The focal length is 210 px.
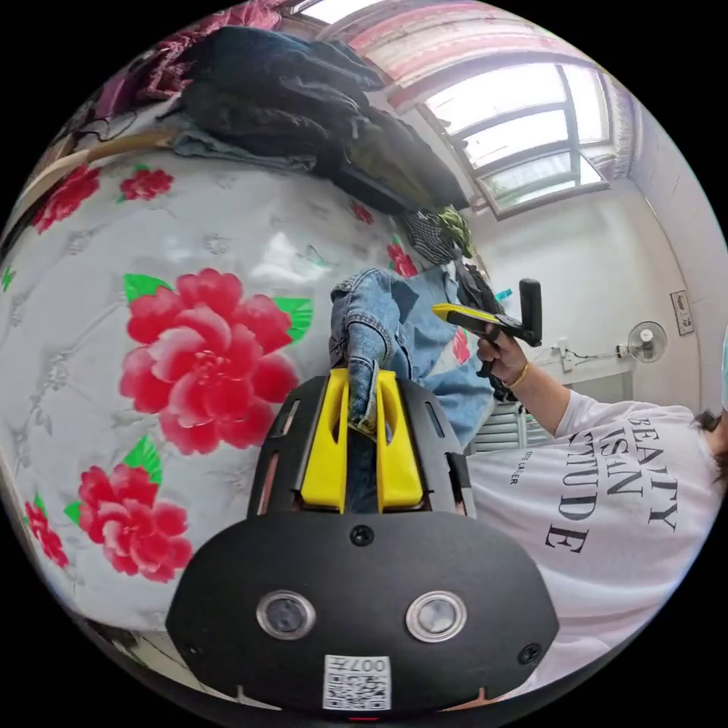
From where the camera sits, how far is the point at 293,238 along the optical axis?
0.311m

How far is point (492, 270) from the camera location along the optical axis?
223.5cm

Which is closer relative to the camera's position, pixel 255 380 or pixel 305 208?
pixel 255 380

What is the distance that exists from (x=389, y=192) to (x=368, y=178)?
3.32 inches

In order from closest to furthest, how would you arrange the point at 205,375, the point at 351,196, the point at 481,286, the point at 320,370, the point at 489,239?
the point at 205,375, the point at 320,370, the point at 351,196, the point at 481,286, the point at 489,239

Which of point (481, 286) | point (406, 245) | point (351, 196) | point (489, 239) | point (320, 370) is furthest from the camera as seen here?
point (489, 239)

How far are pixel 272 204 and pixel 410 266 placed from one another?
0.463m

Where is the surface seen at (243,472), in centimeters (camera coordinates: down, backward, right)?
(11.5, -19.9, -13.9)

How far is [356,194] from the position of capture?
48.1cm

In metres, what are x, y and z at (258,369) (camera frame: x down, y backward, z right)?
(0.000, -0.239, -0.132)

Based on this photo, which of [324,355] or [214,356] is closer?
[214,356]

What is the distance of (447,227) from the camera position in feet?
1.990

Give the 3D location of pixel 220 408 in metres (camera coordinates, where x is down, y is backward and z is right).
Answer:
(0.042, -0.198, -0.160)

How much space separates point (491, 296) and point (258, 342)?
1.523m

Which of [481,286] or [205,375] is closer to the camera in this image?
[205,375]

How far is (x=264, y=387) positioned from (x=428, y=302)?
575 millimetres

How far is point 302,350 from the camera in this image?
29.2 cm

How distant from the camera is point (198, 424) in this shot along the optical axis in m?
0.177

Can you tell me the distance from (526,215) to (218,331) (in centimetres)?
311.1

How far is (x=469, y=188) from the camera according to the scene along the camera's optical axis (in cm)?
169.6

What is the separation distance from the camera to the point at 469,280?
1177 millimetres

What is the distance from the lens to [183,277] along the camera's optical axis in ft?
0.589

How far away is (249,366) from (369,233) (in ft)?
1.532
